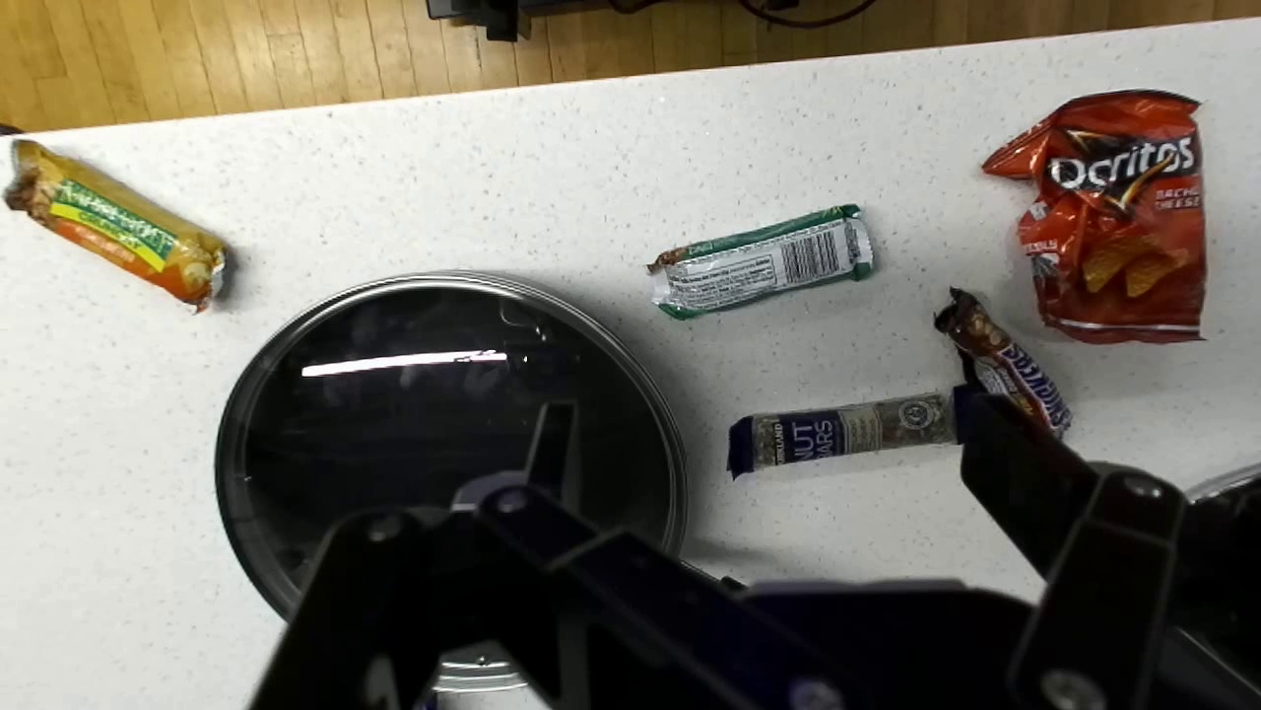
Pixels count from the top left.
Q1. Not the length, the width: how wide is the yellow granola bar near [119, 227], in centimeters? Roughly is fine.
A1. About 4 cm.

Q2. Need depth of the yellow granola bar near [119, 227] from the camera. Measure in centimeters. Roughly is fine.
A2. About 41 cm.

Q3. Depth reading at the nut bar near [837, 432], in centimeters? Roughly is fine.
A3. About 46 cm.

